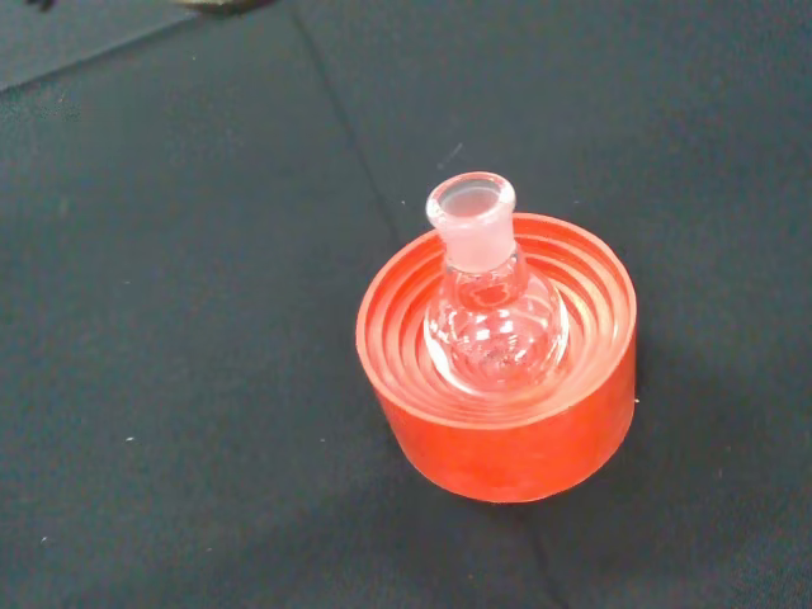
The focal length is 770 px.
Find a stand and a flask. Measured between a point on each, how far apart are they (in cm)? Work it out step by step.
Stand: at (506, 426), depth: about 23.3 cm
Flask: at (494, 317), depth: about 25.2 cm
Gap across the image: about 3.3 cm
Depth gap = 25.2 - 23.3 = 1.9 cm
Distance = sqrt(gap across the image^2 + depth gap^2) = sqrt(3.3^2 + 1.9^2) = 3.8 cm
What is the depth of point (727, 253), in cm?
32.0
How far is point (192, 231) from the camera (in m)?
0.39
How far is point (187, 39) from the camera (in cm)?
49.7
